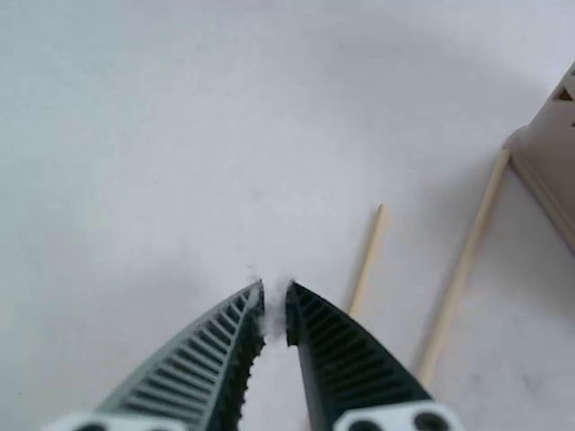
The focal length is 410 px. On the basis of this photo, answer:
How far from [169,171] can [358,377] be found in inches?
6.69

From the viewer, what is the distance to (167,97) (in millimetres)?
243

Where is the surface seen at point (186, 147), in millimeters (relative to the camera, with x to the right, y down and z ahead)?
(-52, -36, 231)

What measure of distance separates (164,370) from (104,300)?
131mm

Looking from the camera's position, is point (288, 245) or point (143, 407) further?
point (288, 245)

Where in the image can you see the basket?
(552, 171)

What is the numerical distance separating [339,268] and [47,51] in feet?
0.72

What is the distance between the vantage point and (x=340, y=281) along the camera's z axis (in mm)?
204

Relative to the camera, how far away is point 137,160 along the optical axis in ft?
0.76

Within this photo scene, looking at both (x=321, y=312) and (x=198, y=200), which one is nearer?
(x=321, y=312)

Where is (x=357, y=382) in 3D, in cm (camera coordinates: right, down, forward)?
(1.6, 3.6, 8.6)

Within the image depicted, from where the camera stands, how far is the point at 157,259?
210mm

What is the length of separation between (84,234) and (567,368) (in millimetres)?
244

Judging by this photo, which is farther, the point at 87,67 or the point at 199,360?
the point at 87,67

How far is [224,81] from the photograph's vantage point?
0.25 m

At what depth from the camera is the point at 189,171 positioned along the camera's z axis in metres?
0.23

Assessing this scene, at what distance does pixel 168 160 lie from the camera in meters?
0.23

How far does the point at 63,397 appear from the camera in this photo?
0.19m
